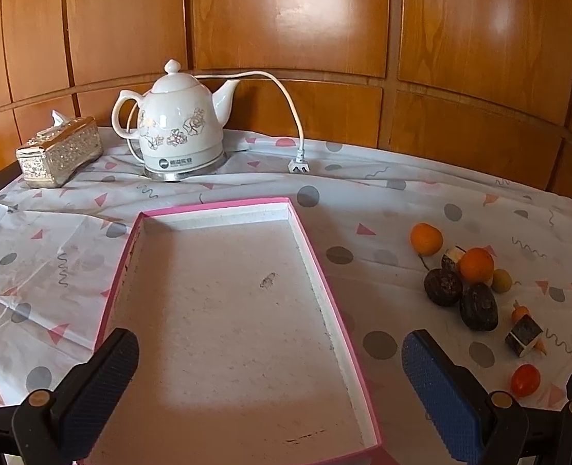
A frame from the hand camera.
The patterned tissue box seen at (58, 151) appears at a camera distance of 474mm.
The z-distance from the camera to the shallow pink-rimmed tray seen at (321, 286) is 261mm.
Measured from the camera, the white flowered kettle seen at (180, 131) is 447mm away.
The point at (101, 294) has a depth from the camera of 275mm.
